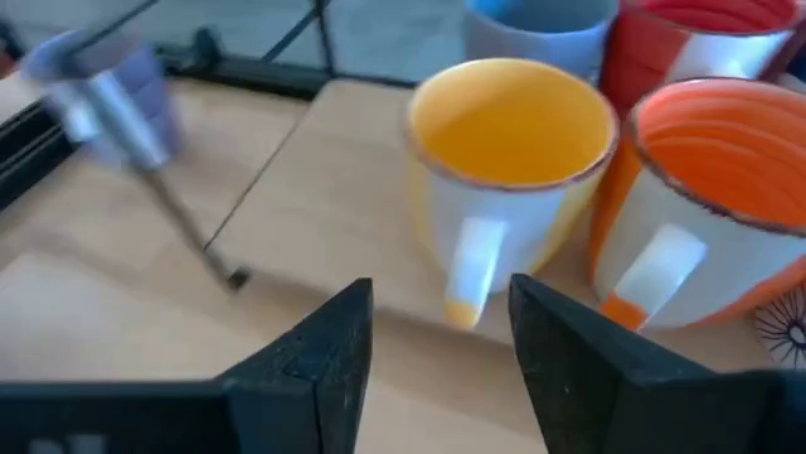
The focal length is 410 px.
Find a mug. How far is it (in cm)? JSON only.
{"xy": [513, 126], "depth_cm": 19.3}
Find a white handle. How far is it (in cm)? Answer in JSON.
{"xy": [670, 257], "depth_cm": 14.3}
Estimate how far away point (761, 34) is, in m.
0.198
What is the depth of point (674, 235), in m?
0.144
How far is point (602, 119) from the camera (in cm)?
16.4
